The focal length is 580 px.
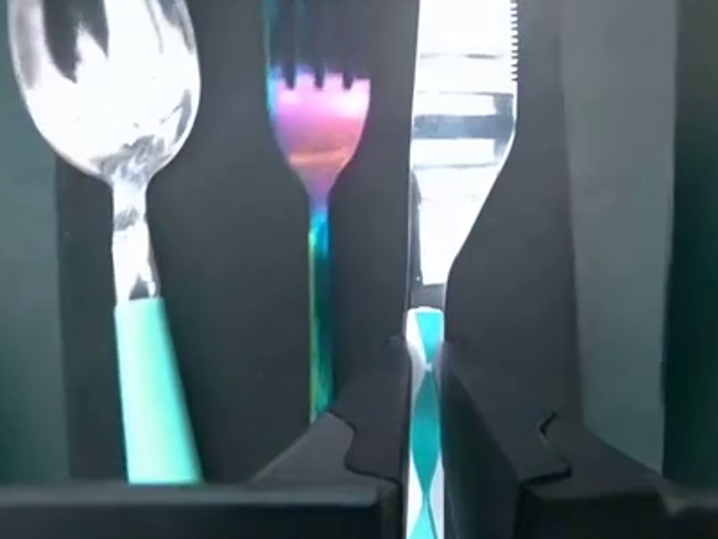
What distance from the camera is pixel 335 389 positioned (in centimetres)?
13.2

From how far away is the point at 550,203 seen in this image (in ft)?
0.424

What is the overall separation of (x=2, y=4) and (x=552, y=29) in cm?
12.4

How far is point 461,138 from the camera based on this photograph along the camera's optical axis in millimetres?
127

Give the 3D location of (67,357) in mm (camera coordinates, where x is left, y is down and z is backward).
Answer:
(68, 21, -138)

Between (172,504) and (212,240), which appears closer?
(172,504)

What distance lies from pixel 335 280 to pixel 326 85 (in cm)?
4.3

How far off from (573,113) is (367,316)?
6.4 cm

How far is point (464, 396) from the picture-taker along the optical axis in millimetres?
81

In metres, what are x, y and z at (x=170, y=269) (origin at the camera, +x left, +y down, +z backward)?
(0.042, 0.000, -0.132)

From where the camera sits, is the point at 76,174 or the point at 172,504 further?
the point at 76,174

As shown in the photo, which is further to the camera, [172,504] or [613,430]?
[613,430]

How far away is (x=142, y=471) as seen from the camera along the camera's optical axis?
12.9cm

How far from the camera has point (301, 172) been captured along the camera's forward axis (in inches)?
5.13

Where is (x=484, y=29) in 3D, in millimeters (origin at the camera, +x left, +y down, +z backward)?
(-27, -52, -125)

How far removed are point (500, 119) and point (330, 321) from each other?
0.058 m

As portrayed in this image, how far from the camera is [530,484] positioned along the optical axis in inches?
2.32

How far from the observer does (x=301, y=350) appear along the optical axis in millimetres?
134

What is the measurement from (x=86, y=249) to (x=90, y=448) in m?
0.047

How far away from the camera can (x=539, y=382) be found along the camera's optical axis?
0.131 m

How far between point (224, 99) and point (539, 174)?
0.072 m
